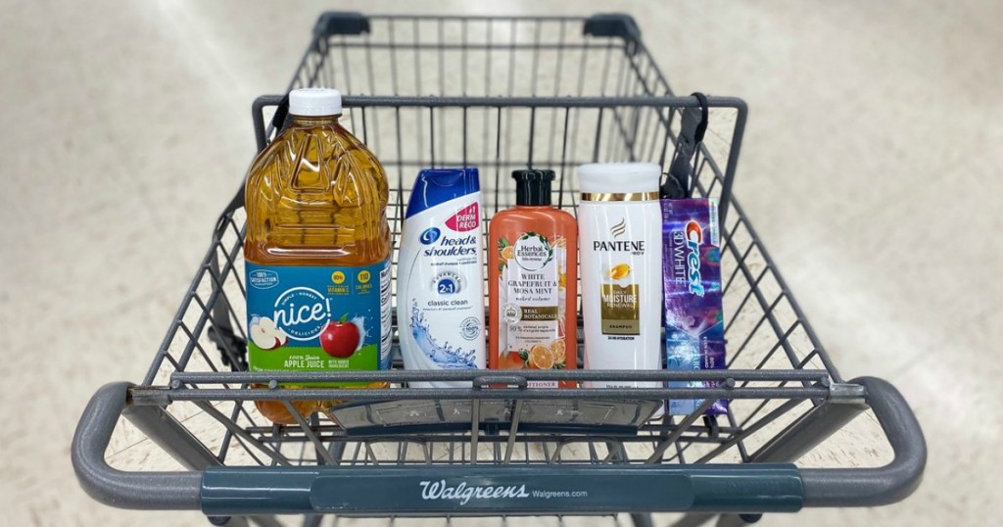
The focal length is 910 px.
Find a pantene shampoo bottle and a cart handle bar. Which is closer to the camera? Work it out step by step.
Pantene shampoo bottle: pixel (620, 267), depth ≈ 71.4 cm
Cart handle bar: pixel (499, 480), depth ≈ 58.8 cm
Comparison: 58.8 < 71.4
Closer to the camera: cart handle bar
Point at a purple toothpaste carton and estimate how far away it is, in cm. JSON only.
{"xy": [692, 295], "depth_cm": 73.3}
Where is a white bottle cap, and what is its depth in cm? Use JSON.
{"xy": [620, 176], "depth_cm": 71.3}
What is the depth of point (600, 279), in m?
0.72
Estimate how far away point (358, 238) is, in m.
0.71
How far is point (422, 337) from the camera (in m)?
0.72
